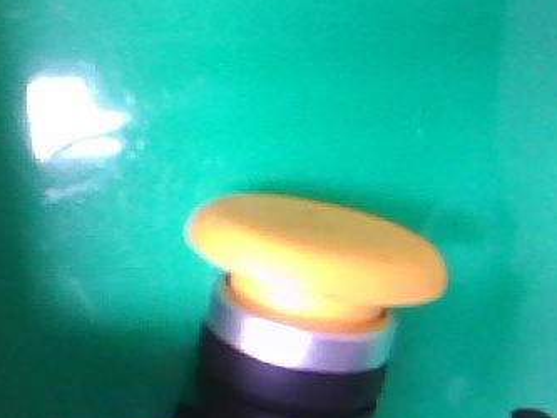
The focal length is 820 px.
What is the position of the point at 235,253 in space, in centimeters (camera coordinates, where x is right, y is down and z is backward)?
(-0.6, 0.6, -11.2)

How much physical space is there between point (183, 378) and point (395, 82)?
0.199 ft

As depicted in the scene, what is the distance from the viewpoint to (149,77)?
0.13 m

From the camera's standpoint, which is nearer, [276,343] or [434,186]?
[276,343]

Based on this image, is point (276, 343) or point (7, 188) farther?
point (7, 188)

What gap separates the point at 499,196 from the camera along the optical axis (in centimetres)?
14.1

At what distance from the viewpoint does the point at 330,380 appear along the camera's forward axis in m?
0.11

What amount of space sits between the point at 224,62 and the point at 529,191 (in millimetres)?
56

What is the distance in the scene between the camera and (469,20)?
0.14 meters

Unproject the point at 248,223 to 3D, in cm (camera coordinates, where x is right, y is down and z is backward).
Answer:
(-0.4, 0.2, -11.5)

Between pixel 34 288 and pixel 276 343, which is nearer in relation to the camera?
pixel 276 343

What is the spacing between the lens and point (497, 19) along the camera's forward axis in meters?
0.14

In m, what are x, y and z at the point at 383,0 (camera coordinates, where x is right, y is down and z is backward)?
(0.017, -0.033, -0.134)

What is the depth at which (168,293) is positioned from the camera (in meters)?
0.14

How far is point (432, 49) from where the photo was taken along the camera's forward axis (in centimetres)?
13.6

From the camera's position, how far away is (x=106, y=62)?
0.427 feet

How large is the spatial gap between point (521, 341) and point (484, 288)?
0.01 meters

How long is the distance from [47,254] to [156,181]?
0.02 metres

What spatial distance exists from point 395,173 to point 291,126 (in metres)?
0.02

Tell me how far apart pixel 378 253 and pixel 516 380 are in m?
0.05

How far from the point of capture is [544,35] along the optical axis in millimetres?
137
